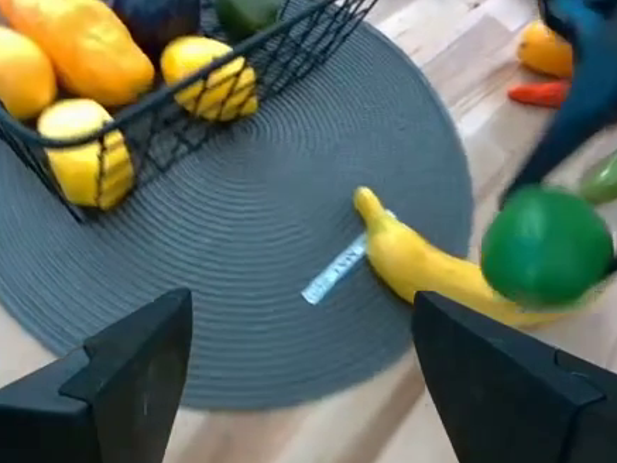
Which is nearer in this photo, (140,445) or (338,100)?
(140,445)

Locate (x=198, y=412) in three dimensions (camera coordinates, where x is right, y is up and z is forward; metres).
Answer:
(-0.060, -0.099, 0.244)

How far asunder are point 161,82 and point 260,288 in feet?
0.548

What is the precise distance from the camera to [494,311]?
290 mm

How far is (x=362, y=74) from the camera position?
15.60 inches

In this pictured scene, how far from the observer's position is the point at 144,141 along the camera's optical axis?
304 millimetres

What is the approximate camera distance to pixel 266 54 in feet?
1.235

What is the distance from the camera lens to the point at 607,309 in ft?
1.182

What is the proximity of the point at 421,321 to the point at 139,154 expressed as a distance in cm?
24.9

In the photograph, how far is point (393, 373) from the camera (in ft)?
0.943

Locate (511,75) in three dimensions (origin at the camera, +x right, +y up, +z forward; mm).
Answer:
(197, 152, 461)

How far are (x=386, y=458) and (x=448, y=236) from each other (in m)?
0.160

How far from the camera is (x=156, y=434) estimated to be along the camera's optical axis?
0.080 m

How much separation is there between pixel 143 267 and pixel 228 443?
11.1 cm

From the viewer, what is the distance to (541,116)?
1.461ft

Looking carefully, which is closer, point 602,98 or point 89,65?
point 602,98

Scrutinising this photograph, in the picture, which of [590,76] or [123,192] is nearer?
[590,76]

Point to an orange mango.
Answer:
(84,38)
